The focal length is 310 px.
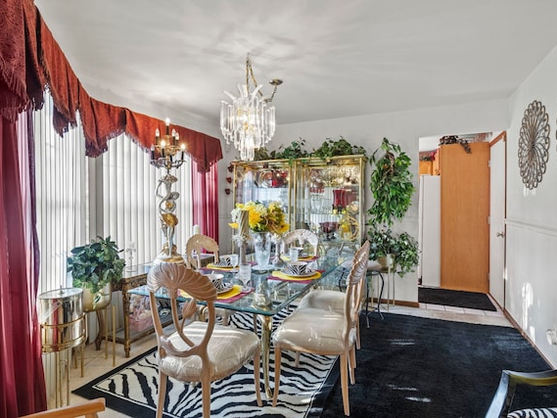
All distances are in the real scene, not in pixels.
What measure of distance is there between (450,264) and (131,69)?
4.80 metres

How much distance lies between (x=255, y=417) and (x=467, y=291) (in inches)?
156

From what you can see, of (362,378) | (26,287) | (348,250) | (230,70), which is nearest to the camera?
(26,287)

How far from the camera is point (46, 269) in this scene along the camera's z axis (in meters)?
2.20

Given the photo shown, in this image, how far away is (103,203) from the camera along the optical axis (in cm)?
297

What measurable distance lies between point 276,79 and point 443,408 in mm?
2835

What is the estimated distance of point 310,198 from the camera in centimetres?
426

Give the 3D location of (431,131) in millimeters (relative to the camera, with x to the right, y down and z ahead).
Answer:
(1899, -960, 3826)

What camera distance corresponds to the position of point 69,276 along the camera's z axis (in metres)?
2.49

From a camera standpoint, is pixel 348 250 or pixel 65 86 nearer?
pixel 65 86

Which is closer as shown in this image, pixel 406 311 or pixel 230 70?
pixel 230 70

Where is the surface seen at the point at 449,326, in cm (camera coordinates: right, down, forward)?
(181, 124, 325)

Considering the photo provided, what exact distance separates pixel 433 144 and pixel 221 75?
12.8 ft

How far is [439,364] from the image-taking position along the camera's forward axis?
8.03 ft

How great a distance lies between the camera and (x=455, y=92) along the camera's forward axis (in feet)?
10.8

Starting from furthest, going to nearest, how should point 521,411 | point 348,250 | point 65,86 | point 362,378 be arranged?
point 348,250 → point 362,378 → point 65,86 → point 521,411

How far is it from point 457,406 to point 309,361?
1045 mm

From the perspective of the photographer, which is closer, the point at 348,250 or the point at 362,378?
the point at 362,378

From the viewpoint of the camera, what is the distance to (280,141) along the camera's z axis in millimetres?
4648

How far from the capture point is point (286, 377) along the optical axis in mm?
2289

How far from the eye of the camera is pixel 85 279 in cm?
232

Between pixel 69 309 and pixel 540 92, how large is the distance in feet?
12.9

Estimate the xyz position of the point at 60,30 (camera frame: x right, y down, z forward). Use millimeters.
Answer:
(-1431, -1168, 2024)
